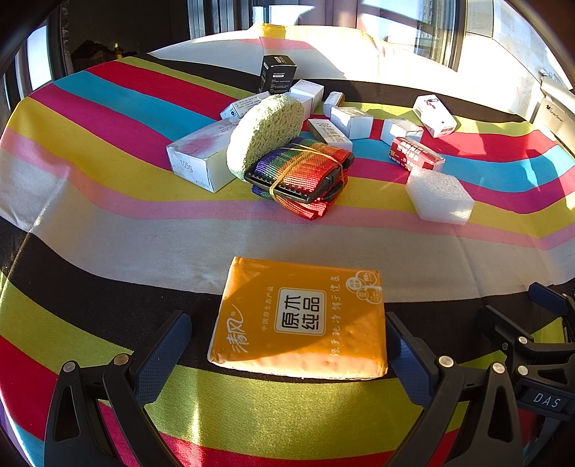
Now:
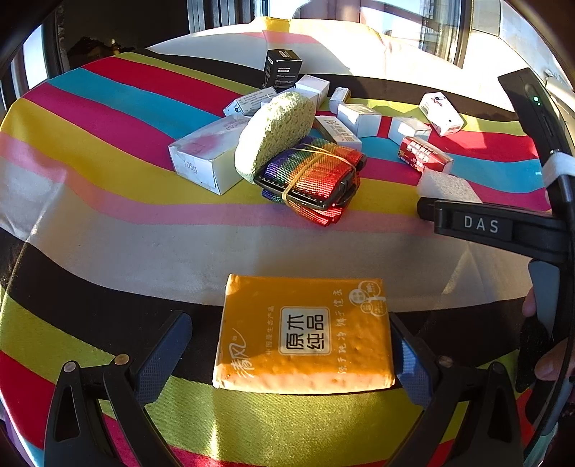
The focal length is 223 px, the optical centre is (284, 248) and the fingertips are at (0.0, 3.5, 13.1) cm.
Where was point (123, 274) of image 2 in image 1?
[121, 265]
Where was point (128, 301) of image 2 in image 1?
[124, 290]
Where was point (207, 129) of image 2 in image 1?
[204, 131]
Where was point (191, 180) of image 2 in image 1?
[187, 179]
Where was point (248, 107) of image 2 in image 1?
[244, 110]
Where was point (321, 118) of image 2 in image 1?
[314, 121]
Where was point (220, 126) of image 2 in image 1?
[216, 128]
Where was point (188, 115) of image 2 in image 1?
[186, 119]
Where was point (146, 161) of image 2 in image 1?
[145, 161]
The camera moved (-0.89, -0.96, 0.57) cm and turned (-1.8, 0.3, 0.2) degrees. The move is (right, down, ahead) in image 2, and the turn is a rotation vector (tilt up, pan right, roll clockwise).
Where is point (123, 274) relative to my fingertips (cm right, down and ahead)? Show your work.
Match in image 1: (121, 265)
Lens distortion: too large to triangulate
Estimated depth ≈ 12.6 cm
Right of the camera ≈ -11.3 cm
Down from the camera ≈ 1.9 cm
Offset = (right, down, depth) − fingertips = (-11.3, 1.9, 12.6) − (0.0, 3.5, 13.1) = (-11.3, -1.6, -0.5) cm
Between the fingers? no
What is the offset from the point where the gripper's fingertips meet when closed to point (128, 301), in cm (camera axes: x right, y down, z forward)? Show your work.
Match in image 1: (124, 290)
Lens distortion: too large to triangulate
Estimated depth ≈ 11.6 cm
Right of the camera ≈ -10.2 cm
Down from the camera ≈ 3.5 cm
Offset = (right, down, depth) − fingertips = (-10.2, 3.5, 11.6) − (0.0, 3.5, 13.1) = (-10.2, 0.0, -1.5) cm
Between the fingers? no
